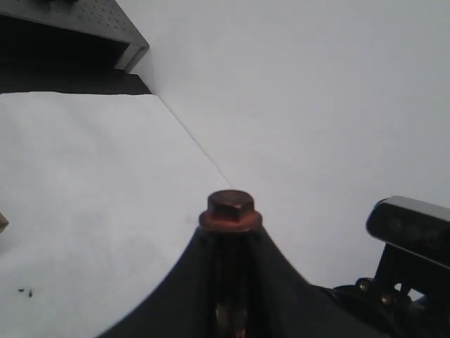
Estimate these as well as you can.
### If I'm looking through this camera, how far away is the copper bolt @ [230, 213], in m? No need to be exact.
0.10 m

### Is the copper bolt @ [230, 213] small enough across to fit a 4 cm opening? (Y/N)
Y

